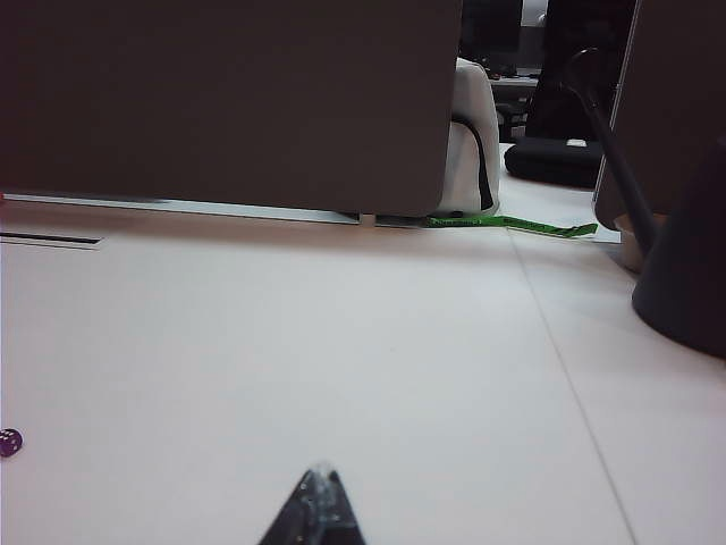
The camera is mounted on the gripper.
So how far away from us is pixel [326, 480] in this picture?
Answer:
It's roughly 12.3 in from the lens.
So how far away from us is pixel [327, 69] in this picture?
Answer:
It's roughly 25.1 in from the lens.
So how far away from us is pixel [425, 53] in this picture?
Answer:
It's roughly 24.5 in from the lens.
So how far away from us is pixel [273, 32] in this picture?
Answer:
It's roughly 24.6 in from the lens.
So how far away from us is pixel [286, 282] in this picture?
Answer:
It's roughly 22.0 in from the lens.
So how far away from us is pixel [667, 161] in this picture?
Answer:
It's roughly 25.4 in from the lens.
